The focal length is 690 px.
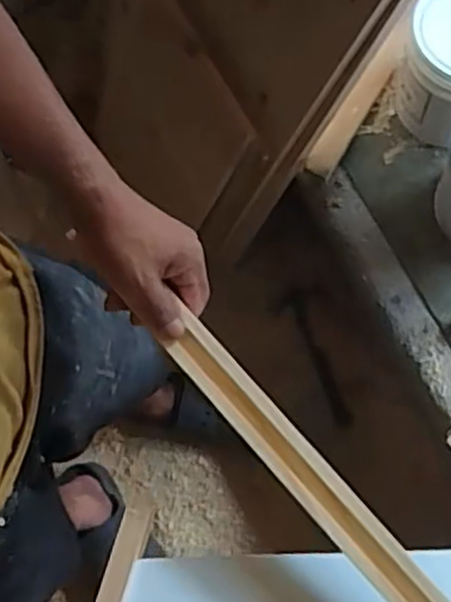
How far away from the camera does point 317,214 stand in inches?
44.09

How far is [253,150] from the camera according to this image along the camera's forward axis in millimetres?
1116

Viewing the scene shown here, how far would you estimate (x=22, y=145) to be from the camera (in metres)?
0.455

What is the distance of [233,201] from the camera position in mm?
1221

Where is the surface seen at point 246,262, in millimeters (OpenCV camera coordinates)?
(42, -78, 1358)

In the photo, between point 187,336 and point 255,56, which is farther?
point 255,56

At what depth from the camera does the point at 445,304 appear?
1.017m

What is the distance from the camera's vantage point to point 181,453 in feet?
4.380

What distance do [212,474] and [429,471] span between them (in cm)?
39.5

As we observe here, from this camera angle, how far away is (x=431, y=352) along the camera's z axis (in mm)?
1020

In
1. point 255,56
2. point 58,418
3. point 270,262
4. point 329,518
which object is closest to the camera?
point 329,518

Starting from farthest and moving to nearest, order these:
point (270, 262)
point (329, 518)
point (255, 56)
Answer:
point (270, 262) > point (255, 56) > point (329, 518)

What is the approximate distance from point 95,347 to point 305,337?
0.738 metres

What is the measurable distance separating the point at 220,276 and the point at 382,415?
1.351 feet

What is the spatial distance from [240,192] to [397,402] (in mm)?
482

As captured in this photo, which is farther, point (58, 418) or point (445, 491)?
point (445, 491)

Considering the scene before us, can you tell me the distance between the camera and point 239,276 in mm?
1383

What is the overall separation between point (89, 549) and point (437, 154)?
0.860 m

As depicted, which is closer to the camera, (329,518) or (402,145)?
(329,518)

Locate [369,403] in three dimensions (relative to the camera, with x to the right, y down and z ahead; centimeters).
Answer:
(27.2, 19.1, 129.8)

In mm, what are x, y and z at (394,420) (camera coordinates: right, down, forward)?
(312, 219, 1273)

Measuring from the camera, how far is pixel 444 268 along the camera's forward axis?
1037 millimetres

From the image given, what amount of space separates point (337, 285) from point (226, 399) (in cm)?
82.9
